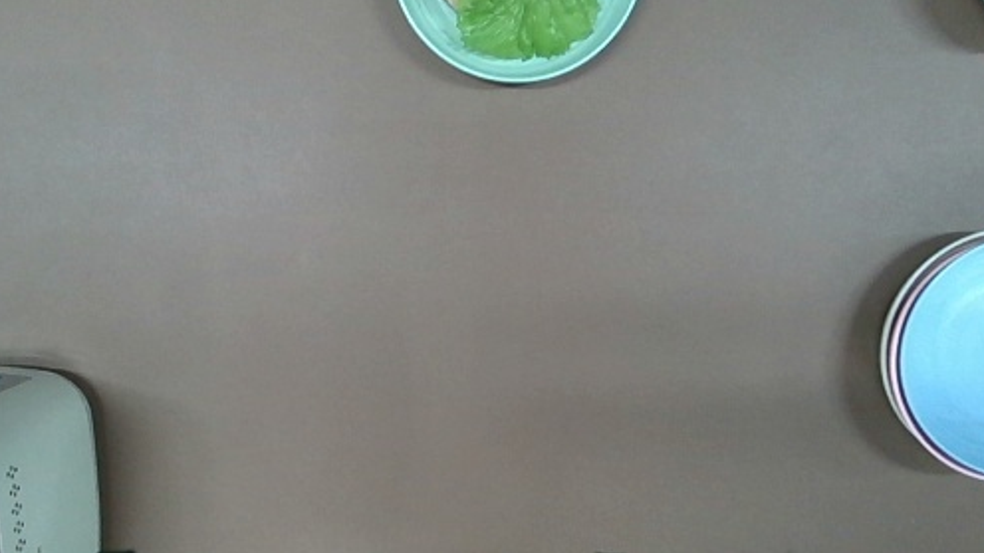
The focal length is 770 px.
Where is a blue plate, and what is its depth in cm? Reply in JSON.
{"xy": [969, 375], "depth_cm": 63.0}
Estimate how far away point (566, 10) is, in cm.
60.0
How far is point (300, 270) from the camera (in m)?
0.647
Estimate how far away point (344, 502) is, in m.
0.671
